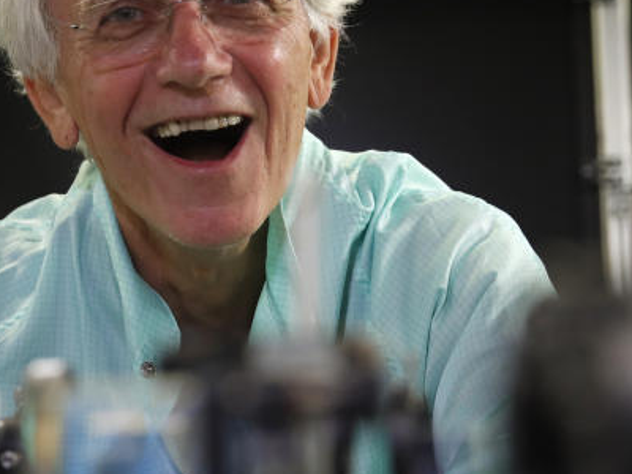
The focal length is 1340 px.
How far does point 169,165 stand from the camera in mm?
1600

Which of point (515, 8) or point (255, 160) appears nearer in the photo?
point (255, 160)

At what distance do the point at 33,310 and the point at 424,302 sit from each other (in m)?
0.48

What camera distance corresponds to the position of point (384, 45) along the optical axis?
3492 millimetres

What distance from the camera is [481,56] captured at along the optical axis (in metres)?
3.49

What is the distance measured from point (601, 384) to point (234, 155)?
115cm

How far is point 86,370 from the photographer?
5.30ft

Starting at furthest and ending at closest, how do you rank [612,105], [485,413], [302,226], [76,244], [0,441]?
[612,105] → [76,244] → [485,413] → [0,441] → [302,226]

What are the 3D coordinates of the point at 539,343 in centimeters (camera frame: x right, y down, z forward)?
(9, 4, 54)

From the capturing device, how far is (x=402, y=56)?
11.5 ft

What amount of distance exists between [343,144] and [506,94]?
0.43 m

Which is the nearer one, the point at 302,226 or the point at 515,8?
the point at 302,226

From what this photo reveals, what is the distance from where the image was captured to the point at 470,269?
1587mm

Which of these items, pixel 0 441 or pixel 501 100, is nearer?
pixel 0 441

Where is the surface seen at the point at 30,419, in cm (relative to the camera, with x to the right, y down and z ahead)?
(-16, 10, 72)

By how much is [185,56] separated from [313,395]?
1.06 m

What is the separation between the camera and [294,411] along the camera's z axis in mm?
563

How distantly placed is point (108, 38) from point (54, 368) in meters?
0.98

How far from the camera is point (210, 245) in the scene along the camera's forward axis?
161cm

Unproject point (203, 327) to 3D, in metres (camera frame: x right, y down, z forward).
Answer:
(-0.15, 0.12, 1.72)

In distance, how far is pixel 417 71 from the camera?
349 centimetres

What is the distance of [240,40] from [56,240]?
361 millimetres

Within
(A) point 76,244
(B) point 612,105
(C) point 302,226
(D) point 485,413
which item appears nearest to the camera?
(C) point 302,226
